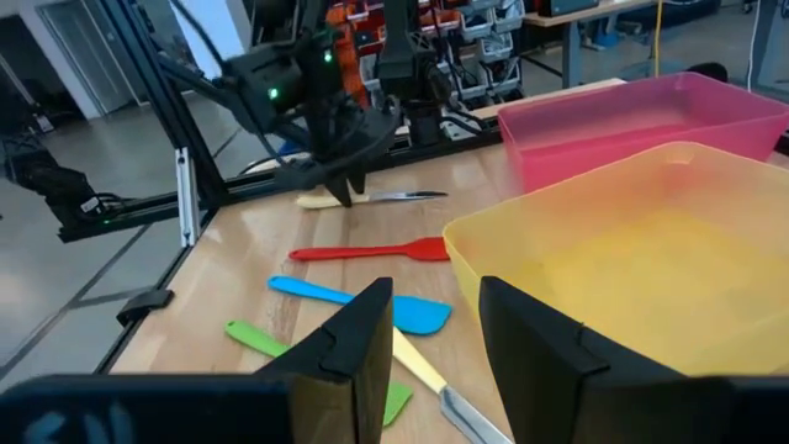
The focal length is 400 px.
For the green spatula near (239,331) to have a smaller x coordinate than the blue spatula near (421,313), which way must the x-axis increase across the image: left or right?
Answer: right
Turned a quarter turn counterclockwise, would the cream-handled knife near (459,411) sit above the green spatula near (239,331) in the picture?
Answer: yes
